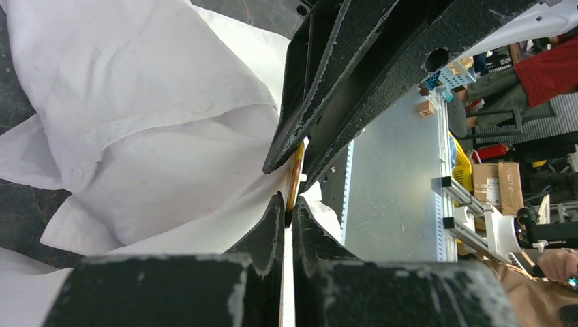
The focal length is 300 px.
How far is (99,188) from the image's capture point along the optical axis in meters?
0.197

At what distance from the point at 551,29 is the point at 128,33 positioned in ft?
1.488

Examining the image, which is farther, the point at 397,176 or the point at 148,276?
the point at 397,176

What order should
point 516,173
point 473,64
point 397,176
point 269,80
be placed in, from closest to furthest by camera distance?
point 269,80 < point 397,176 < point 473,64 < point 516,173

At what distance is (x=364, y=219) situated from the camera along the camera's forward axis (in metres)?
0.514

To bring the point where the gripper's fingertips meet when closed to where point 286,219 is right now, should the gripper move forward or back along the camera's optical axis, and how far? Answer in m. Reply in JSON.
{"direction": "back", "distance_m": 0.031}

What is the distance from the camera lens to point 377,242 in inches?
20.68

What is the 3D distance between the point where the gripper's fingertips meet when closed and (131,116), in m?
0.150

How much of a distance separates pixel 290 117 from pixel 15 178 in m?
0.222

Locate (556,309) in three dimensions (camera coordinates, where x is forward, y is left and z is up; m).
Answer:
(0.766, -0.687, -0.380)

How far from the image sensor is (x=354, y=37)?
0.354 feet

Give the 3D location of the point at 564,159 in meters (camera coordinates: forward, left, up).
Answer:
(4.033, -3.745, 0.076)

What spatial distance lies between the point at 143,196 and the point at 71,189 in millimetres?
48

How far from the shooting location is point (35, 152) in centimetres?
22.5

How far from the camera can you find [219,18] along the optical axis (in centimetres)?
38.9

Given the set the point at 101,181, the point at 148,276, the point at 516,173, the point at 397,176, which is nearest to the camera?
the point at 148,276

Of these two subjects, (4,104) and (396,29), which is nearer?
(396,29)

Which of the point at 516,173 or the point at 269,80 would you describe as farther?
the point at 516,173

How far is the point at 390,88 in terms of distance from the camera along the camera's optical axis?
117mm

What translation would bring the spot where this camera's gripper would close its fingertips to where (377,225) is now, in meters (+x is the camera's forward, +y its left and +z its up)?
(0.388, -0.155, -0.093)

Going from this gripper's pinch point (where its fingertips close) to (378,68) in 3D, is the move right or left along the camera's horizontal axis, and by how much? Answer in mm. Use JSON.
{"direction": "right", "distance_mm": 35}

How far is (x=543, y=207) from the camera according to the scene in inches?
85.65

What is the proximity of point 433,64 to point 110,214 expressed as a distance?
8.36 inches

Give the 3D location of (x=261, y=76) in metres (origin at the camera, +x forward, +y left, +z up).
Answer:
(0.416, 0.046, 0.124)

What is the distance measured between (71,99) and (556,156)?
514.2 cm

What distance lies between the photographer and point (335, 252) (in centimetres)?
7.8

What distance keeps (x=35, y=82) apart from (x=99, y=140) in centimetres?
8.1
